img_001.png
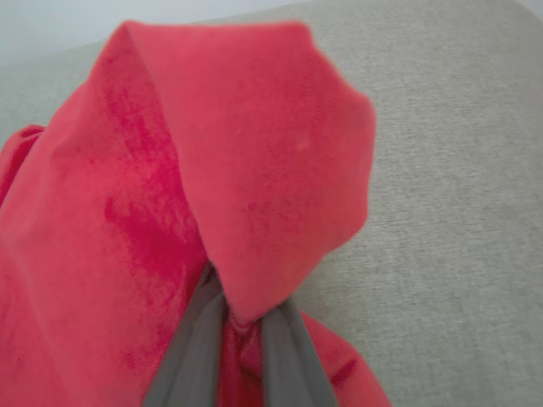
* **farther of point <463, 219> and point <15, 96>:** point <15, 96>
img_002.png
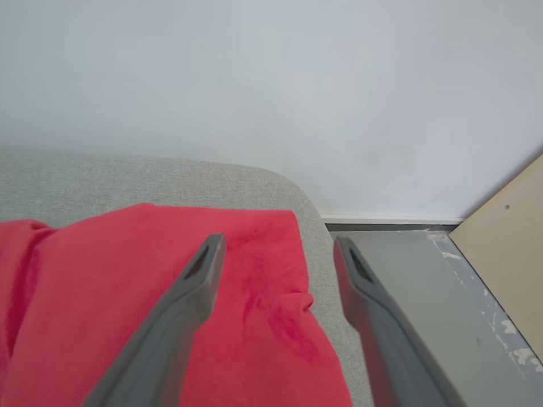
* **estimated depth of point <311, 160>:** 52.7 centimetres
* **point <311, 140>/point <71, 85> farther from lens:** point <311, 140>
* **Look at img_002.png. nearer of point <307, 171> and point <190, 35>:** point <190, 35>
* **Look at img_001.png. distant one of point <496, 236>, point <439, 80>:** point <439, 80>
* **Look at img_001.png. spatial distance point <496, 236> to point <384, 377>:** 9.1 centimetres
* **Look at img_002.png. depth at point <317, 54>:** 40.6 centimetres
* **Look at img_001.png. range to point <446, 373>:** 11.9 centimetres
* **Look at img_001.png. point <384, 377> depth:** 11.8 centimetres
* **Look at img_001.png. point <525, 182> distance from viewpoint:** 16.0 centimetres
